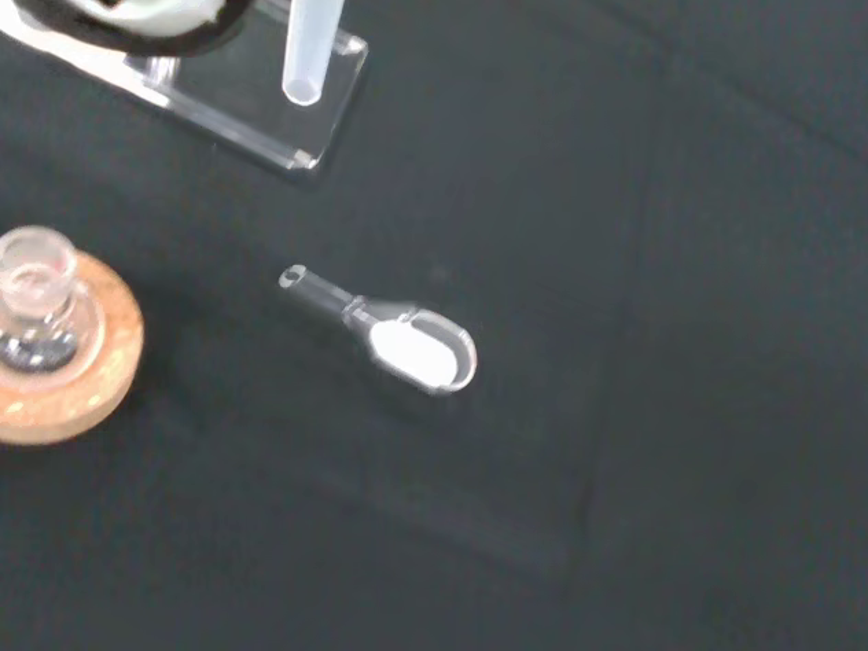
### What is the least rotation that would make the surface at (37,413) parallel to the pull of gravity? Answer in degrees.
86 deg

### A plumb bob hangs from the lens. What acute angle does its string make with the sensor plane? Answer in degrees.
57 deg

